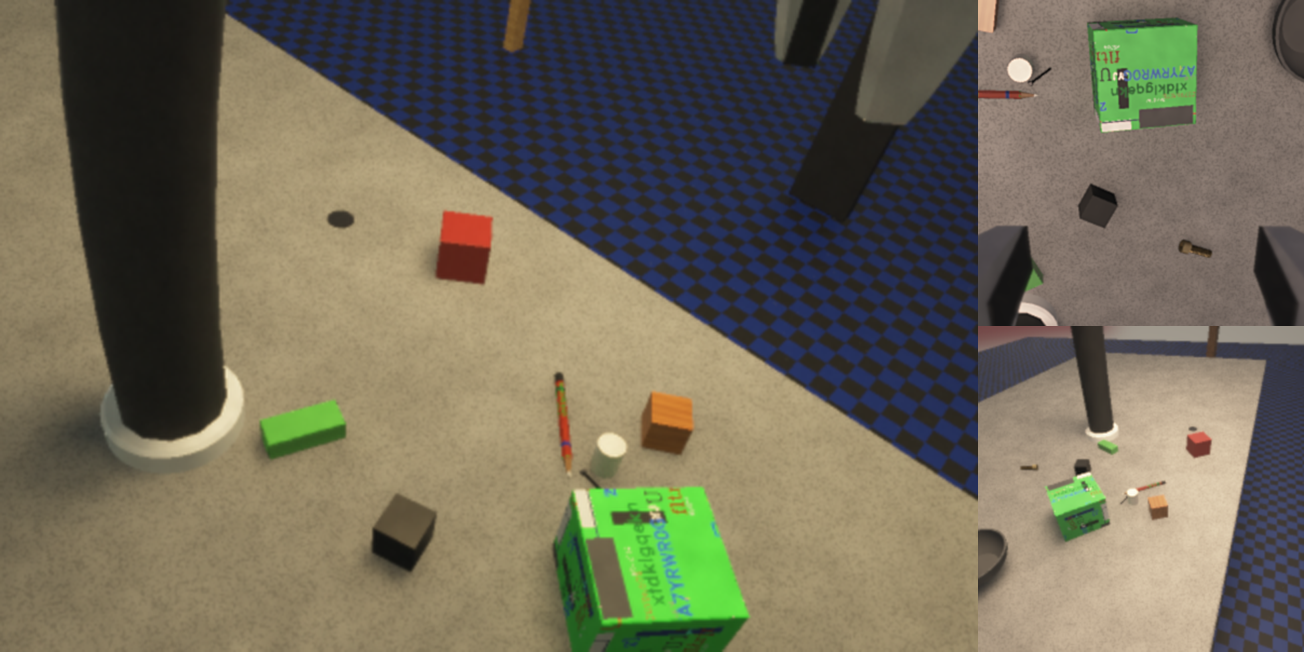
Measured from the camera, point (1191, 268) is 53.7 cm away.
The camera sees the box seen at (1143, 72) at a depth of 36.9 cm.
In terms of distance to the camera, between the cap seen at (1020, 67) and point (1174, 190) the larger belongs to point (1174, 190).
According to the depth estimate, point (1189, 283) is 54.5 cm from the camera.
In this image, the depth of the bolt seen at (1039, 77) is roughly 41.6 cm.
